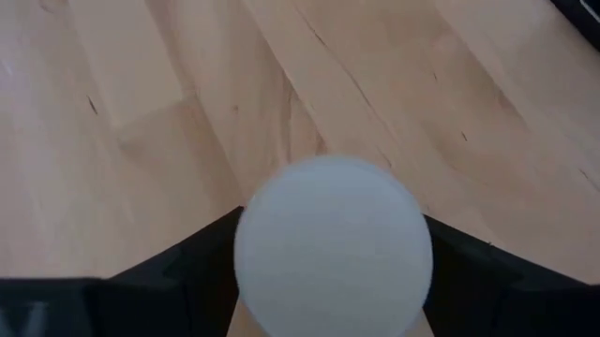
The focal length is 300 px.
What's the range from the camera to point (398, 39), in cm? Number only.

16.9

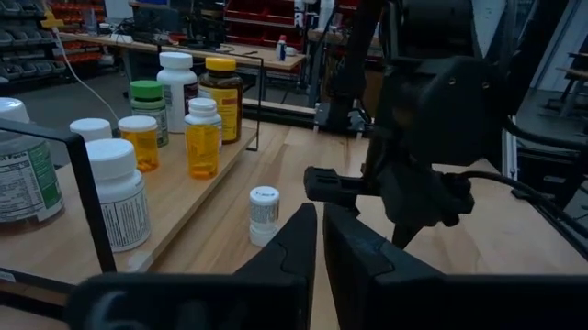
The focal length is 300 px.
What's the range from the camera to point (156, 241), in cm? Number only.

29.1

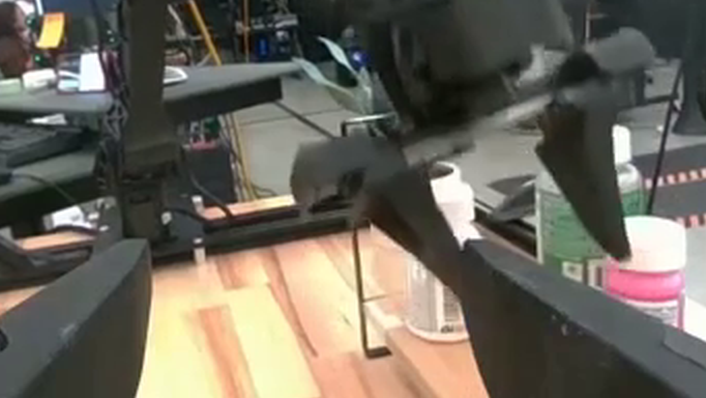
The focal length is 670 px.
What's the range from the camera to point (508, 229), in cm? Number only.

71.1

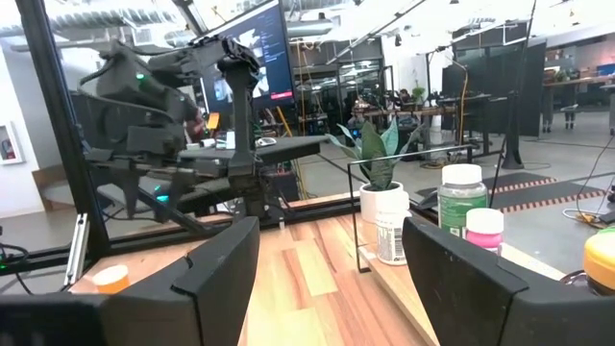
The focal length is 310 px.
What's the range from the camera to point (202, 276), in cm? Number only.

6.4

